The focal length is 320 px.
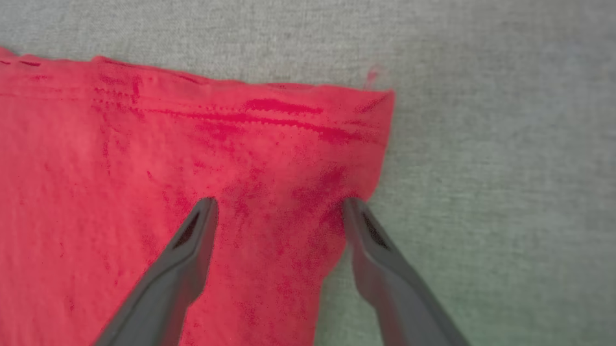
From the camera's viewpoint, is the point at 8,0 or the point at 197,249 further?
the point at 8,0

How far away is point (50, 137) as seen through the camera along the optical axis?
0.138 meters

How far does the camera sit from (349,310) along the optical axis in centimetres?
11.5

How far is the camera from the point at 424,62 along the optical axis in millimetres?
125

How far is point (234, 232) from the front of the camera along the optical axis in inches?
4.74

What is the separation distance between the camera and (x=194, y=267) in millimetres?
79

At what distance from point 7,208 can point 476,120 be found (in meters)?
0.209

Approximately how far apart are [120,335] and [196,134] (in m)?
0.089

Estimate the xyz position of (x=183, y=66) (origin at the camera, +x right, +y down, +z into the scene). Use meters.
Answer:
(-0.058, -0.050, 0.145)

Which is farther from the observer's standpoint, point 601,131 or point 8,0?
point 8,0

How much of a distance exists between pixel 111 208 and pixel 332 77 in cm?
10.9

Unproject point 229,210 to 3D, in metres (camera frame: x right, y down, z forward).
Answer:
(-0.031, 0.015, 0.123)

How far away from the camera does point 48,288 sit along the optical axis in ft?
0.414

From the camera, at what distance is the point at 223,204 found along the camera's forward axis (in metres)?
0.124

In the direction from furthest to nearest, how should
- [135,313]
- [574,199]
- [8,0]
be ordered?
1. [8,0]
2. [574,199]
3. [135,313]

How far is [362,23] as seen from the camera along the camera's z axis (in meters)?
0.131

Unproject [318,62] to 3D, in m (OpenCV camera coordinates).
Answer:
(0.004, -0.045, 0.131)

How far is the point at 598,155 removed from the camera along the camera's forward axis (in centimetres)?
11.6

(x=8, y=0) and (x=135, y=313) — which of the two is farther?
(x=8, y=0)

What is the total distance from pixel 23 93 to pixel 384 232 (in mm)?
185

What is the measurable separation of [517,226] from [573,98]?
0.163 feet

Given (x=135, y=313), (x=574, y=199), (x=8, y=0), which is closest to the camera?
(x=135, y=313)
